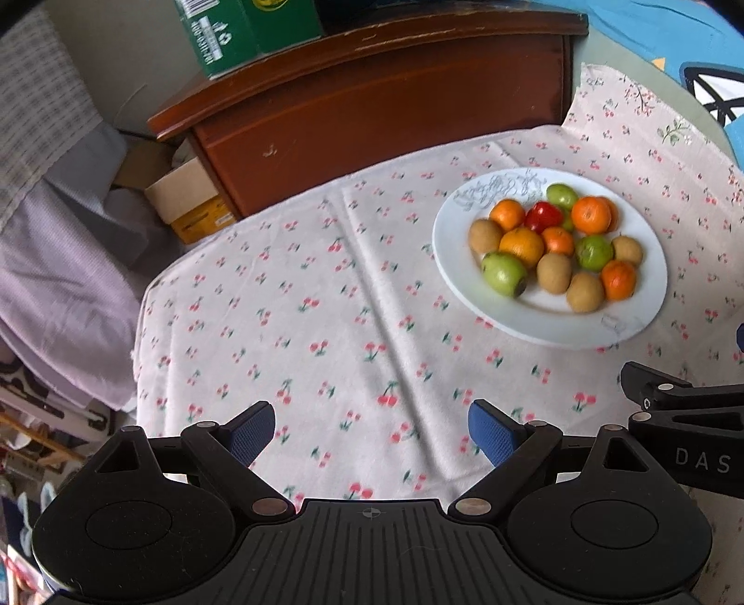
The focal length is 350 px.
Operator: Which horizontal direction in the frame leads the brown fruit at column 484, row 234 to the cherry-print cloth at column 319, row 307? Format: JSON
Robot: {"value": "left"}
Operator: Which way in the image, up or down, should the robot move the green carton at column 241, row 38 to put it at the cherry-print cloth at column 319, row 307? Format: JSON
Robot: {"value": "down"}
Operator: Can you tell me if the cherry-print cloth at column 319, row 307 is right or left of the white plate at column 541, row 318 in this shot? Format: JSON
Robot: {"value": "left"}
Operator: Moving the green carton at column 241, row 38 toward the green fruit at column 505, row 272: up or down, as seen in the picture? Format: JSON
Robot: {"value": "down"}
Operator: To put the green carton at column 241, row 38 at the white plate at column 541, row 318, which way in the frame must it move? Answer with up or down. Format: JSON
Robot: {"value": "down"}
